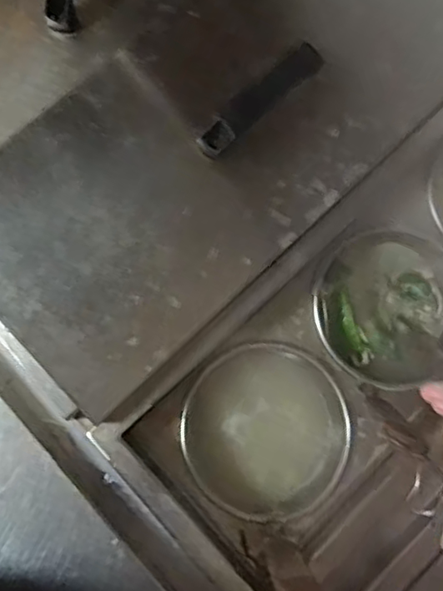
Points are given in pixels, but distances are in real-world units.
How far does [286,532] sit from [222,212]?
0.959 feet

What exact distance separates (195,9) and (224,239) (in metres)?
0.208

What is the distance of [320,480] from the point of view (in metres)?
0.596

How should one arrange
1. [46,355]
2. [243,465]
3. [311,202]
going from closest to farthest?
[46,355] < [311,202] < [243,465]

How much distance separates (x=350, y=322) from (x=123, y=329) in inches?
9.42

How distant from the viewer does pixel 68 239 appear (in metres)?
0.493

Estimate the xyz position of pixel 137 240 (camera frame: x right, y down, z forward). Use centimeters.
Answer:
(-7.2, -4.8, 50.8)

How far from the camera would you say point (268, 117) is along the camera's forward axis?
52.1cm

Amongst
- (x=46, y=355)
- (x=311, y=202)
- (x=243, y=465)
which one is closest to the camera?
(x=46, y=355)

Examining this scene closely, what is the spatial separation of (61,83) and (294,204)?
9.86 inches

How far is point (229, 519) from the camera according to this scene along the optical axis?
56.0cm

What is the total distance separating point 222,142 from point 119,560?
35.2 centimetres

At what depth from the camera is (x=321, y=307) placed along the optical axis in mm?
602

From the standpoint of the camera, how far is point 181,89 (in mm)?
508

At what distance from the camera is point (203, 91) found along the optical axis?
0.512 meters

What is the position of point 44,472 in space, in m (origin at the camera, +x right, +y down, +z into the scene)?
(-0.146, 0.144, 0.509)

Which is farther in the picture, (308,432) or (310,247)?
(308,432)

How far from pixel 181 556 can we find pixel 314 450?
166 mm

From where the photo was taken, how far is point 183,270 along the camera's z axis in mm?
521

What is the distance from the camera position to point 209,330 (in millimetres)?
537

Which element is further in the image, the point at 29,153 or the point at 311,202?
the point at 311,202

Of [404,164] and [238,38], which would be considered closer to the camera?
[238,38]

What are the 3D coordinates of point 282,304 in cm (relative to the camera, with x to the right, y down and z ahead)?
(5.8, 0.7, 57.7)
